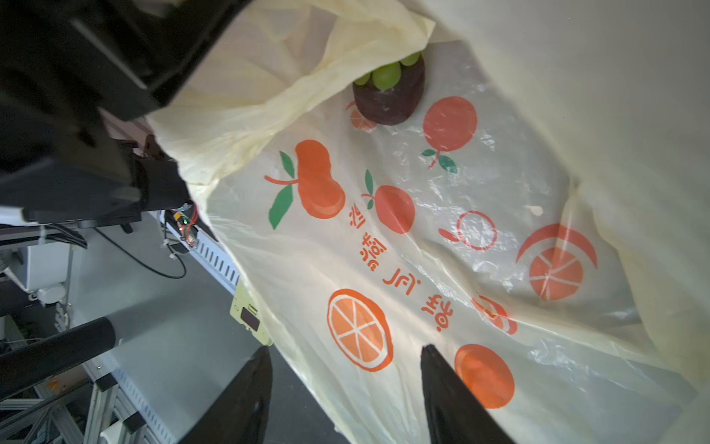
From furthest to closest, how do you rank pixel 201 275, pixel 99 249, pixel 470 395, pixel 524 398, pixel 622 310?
pixel 99 249 > pixel 201 275 > pixel 524 398 > pixel 622 310 > pixel 470 395

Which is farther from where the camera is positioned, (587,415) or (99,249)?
(99,249)

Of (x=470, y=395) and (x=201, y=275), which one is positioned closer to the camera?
(x=470, y=395)

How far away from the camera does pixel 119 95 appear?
0.079 meters

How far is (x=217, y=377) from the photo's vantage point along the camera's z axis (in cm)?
38.1

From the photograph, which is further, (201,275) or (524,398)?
(201,275)

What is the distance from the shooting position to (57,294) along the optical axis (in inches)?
22.40

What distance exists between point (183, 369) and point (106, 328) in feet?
0.722

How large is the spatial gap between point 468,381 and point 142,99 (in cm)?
27.6

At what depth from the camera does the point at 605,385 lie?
8.07 inches

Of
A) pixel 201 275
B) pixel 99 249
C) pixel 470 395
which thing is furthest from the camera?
pixel 99 249

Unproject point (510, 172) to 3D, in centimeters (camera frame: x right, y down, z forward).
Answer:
(12.6, -3.8, 20.9)

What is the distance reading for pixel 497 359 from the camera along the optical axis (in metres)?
0.223

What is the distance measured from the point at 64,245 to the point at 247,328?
1.719 feet

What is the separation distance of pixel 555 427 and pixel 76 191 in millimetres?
321

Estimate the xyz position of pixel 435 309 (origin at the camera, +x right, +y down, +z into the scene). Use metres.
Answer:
(0.072, 0.074, 0.235)

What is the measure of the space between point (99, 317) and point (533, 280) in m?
0.754

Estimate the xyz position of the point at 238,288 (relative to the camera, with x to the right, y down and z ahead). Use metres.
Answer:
(-0.158, 0.083, 0.339)

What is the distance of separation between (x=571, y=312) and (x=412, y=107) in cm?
19.8

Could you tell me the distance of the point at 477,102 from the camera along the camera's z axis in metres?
0.211

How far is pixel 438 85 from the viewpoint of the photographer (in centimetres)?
22.0

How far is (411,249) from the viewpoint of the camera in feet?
0.786

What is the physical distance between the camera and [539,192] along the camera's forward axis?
204mm
